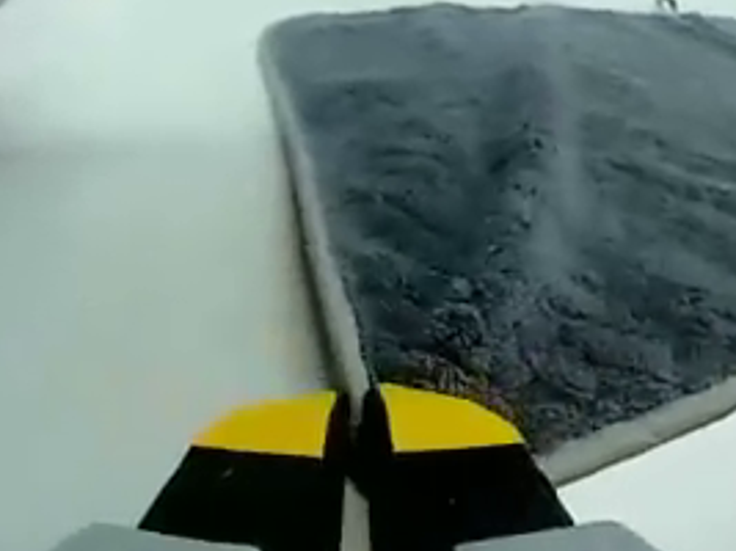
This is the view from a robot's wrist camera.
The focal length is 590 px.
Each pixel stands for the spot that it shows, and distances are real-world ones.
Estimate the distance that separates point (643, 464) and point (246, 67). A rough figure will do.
Somewhere around 0.26 metres.
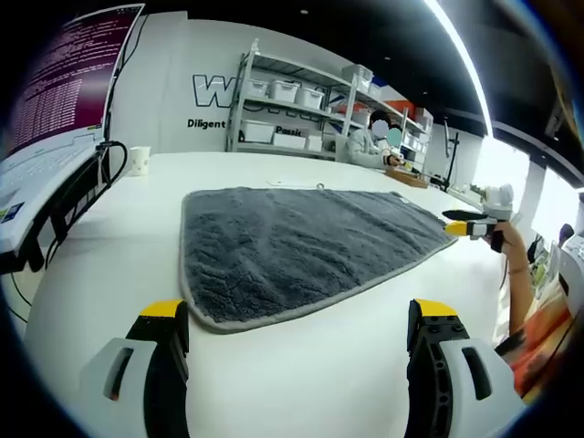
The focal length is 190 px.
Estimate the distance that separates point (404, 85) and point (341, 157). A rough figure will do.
Somewhere around 3.42 metres.
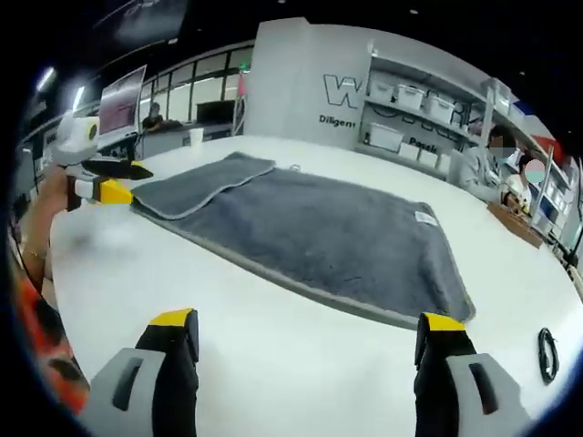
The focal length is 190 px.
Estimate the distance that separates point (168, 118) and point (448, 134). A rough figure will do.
Somewhere around 6.18 metres.
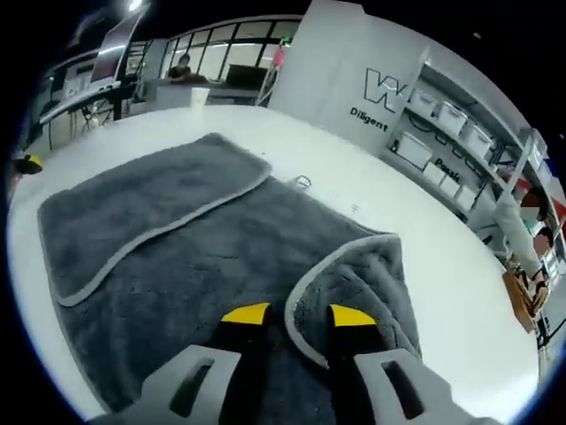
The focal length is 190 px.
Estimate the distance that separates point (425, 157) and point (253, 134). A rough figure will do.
Somewhere around 1.98 metres.
